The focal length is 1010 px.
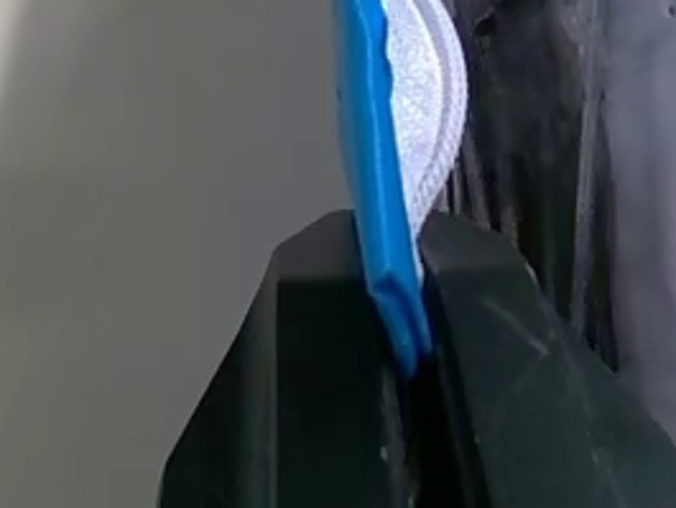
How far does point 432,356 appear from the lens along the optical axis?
7.2 cm

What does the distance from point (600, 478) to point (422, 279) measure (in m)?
0.02

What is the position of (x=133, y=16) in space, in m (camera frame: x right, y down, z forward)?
(-0.041, -0.048, 0.197)

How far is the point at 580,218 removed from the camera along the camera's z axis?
14.2 centimetres

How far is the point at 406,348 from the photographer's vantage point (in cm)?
7.2

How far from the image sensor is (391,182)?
0.255 feet

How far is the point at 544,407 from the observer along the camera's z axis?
0.07 metres

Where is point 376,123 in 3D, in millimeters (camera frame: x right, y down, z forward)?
(3, -11, 81)

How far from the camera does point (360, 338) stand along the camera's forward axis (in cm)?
7.0

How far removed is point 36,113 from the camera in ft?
0.59

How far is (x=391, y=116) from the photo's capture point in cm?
8.4

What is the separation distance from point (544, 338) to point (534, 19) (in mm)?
108

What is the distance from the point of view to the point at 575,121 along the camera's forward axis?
0.15m

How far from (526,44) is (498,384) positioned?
112 millimetres

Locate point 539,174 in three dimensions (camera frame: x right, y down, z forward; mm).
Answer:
(30, -12, 155)
